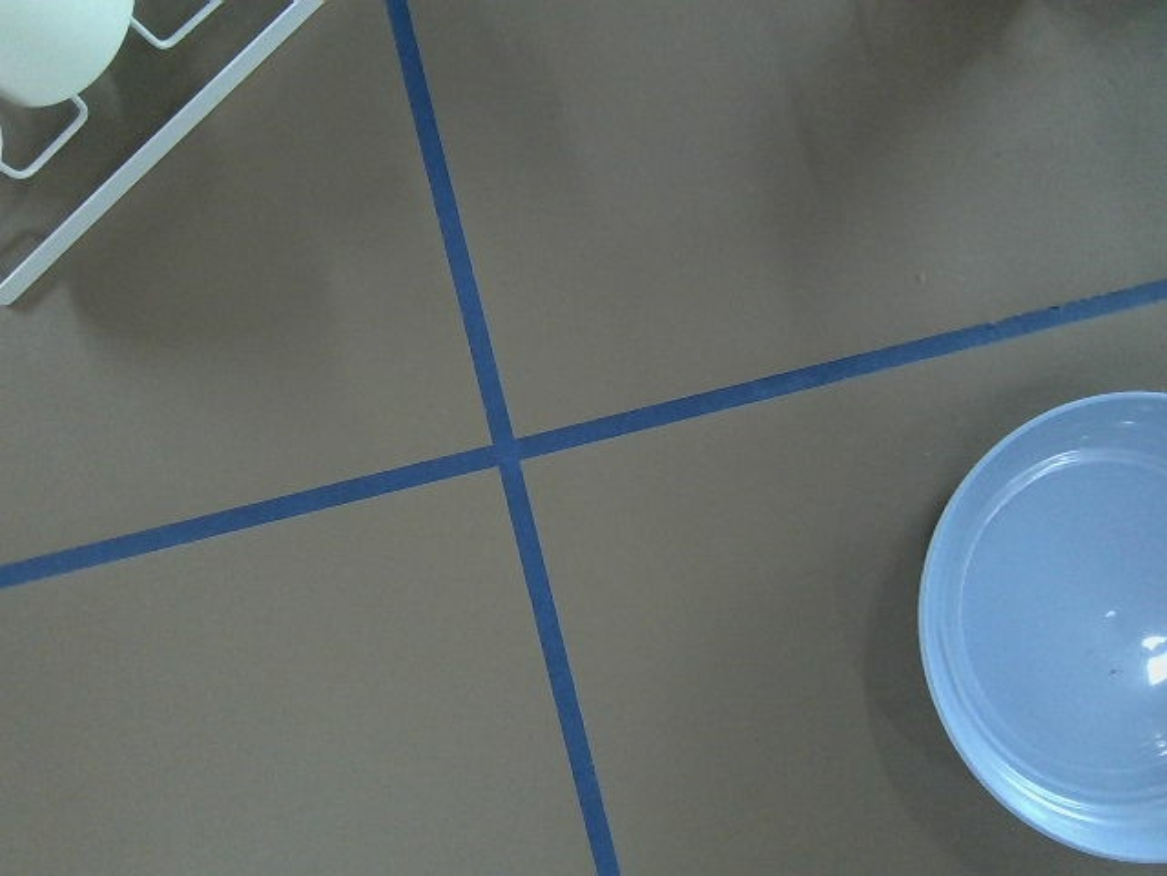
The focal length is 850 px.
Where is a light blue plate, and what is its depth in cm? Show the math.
Position in the image: (1074, 621)
Edges: (1042, 415), (1042, 833)
Size in pixels = 833 - 415 = 418 px
Physical size ≈ 18.2 cm
Depth = focal length · physical size / size in pixels = 850 · 18.2 / 418 = 37.0 cm
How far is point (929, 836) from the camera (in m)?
0.380
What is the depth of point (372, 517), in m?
0.382
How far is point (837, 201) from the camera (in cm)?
39.6
